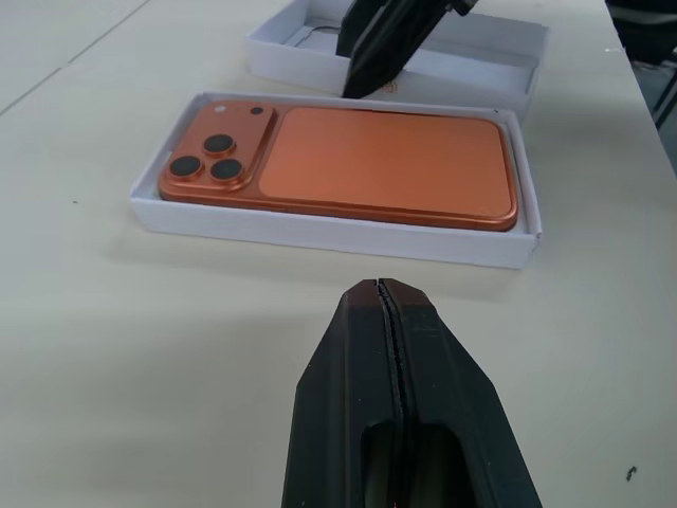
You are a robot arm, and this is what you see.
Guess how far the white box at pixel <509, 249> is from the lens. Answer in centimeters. 16.8 cm
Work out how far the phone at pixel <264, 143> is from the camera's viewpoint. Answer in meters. 0.202 m
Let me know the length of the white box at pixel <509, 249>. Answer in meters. 0.179 m
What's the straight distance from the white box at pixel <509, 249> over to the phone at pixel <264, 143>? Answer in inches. 4.8 in
